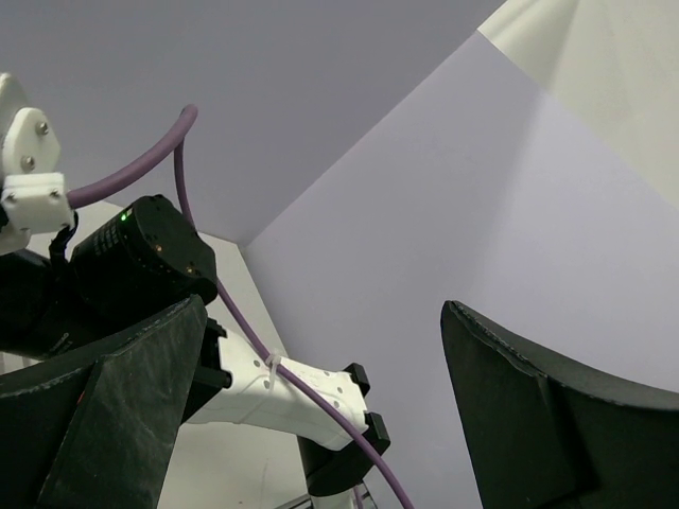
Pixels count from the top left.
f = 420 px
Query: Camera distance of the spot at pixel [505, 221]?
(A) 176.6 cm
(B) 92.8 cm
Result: B
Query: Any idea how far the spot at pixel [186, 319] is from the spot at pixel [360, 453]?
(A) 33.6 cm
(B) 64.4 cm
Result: A
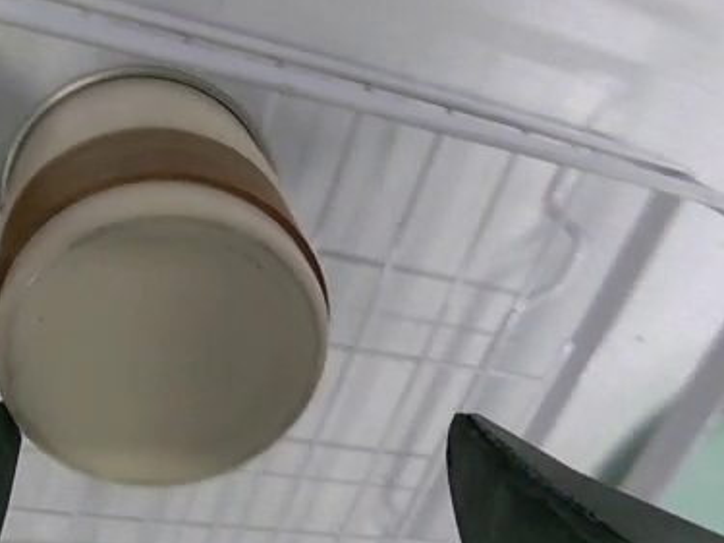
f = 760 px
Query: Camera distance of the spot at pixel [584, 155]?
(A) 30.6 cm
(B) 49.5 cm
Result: A
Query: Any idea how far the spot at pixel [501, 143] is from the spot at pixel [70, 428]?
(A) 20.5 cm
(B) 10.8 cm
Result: A
